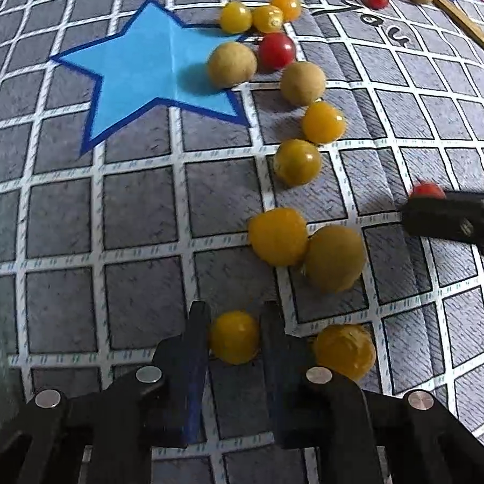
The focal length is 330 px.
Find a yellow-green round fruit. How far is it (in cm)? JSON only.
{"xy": [334, 260], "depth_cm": 12.3}
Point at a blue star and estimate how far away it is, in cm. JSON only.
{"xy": [152, 63], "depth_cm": 17.3}
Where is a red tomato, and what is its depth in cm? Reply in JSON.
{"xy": [275, 49], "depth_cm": 16.4}
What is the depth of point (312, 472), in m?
0.111
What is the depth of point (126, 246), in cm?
13.8
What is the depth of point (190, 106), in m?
0.164
